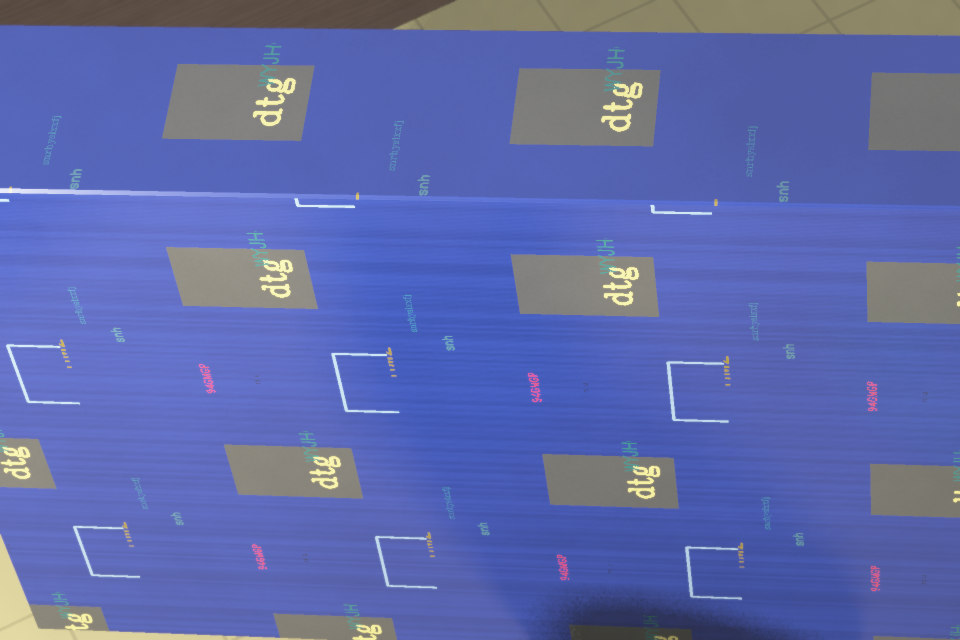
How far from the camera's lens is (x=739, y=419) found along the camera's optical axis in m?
0.87

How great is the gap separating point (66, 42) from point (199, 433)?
118mm

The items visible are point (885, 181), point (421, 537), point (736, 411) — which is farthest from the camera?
point (421, 537)

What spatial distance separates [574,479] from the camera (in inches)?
35.50

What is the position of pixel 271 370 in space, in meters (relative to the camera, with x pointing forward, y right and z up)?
(0.875, -0.055, -0.013)

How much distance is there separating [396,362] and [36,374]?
0.328ft

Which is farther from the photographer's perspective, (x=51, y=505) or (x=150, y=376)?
(x=51, y=505)

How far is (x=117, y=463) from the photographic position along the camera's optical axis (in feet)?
3.02

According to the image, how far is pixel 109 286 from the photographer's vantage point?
0.85 m

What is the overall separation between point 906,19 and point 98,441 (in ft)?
1.13

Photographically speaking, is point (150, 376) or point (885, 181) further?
point (150, 376)

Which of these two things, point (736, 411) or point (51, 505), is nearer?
point (736, 411)

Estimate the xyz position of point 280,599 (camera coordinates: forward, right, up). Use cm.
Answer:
(97.0, -5.9, -8.2)

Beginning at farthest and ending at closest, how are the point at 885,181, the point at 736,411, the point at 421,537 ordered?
1. the point at 421,537
2. the point at 736,411
3. the point at 885,181

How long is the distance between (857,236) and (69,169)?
0.20 m

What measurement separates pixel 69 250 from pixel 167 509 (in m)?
0.12

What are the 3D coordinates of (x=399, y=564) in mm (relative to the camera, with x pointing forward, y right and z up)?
(947, -23, -70)

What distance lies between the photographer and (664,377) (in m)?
0.86

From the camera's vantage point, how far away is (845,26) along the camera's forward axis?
3.642 ft

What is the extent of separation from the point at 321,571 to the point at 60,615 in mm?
89

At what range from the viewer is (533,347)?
2.803 feet

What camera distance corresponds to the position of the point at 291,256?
83.4 centimetres

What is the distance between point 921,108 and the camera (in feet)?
2.66
